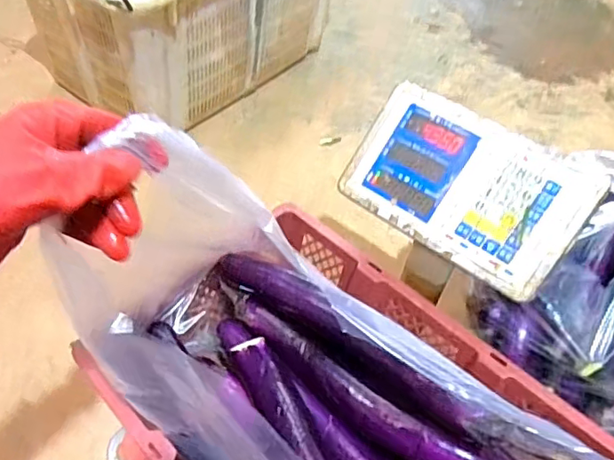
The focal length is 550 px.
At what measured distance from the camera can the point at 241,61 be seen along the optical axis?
1147 millimetres

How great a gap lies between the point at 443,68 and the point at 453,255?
89.0 centimetres

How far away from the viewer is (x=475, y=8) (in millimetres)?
1562

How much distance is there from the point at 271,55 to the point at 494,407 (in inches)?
39.03

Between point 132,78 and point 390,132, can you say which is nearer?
point 390,132

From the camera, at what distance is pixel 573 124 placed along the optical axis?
4.058 ft

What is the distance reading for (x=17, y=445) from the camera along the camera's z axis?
708 mm

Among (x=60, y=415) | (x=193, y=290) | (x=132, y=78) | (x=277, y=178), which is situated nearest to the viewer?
(x=193, y=290)

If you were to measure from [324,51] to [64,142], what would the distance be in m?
1.198

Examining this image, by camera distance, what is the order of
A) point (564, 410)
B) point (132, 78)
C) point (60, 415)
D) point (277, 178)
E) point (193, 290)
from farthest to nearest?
1. point (277, 178)
2. point (132, 78)
3. point (60, 415)
4. point (193, 290)
5. point (564, 410)

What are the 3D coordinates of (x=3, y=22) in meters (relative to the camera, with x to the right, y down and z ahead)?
(-0.833, -0.571, 1.401)

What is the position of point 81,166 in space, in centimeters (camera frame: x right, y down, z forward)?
(-11.2, -3.1, 25.8)

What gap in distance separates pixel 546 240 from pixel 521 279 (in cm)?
4.5

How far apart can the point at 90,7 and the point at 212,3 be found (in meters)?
0.217

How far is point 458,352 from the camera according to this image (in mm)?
644

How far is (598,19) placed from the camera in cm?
155.6

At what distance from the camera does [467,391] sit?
15.47 inches

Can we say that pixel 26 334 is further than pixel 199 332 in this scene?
Yes

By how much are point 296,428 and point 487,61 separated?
1.162 m

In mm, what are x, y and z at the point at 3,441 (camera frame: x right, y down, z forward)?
(-413, 288, 712)

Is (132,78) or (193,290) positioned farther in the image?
(132,78)

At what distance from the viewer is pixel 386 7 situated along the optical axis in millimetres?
1544

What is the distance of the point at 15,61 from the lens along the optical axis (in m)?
1.193
